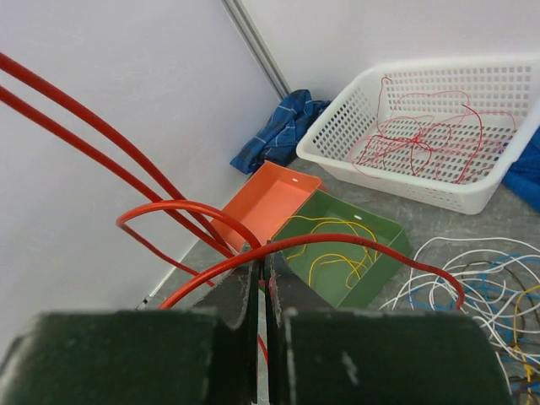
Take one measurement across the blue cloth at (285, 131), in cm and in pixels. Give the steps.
True size ≈ 22.3 cm
Edge pixels: (251, 172), (312, 100)
Apparent size = √((312 − 251)² + (172 − 100)²) = 94 px
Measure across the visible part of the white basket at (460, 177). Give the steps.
True size ≈ 34.9 cm
Edge pixels: (305, 135), (531, 135)
Apparent size = 531 − 305 = 226 px
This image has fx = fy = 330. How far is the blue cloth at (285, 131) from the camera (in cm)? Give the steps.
Distance = focal length × true size / apparent size = 330 × 22.3 / 94 = 78.3 cm
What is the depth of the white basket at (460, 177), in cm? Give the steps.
Distance = focal length × true size / apparent size = 330 × 34.9 / 226 = 51.0 cm
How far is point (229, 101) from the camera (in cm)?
84.0
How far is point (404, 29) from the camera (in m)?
0.572
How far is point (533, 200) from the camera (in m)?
0.431
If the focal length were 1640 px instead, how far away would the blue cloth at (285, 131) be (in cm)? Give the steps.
Distance = focal length × true size / apparent size = 1640 × 22.3 / 94 = 389.1 cm
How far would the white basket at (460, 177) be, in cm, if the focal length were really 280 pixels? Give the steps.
Distance = focal length × true size / apparent size = 280 × 34.9 / 226 = 43.2 cm
